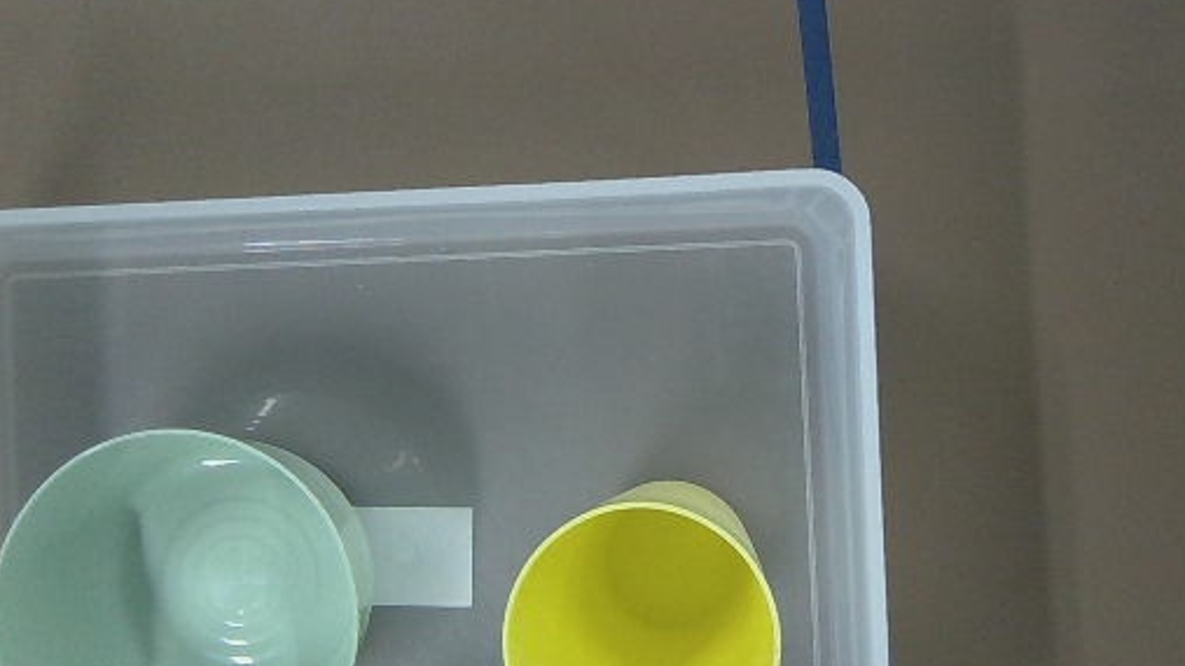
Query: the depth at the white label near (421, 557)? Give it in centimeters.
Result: Somewhere near 38.4 centimeters.
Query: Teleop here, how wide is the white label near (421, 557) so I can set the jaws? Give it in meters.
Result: Maybe 0.036 meters.
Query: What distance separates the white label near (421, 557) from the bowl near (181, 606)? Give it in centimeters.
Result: About 8.4 centimeters, straight-line.
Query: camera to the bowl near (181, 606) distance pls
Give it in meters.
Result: I'd estimate 0.378 meters.
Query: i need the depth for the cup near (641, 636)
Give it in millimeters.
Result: The cup near (641, 636) sits about 365 millimeters away.
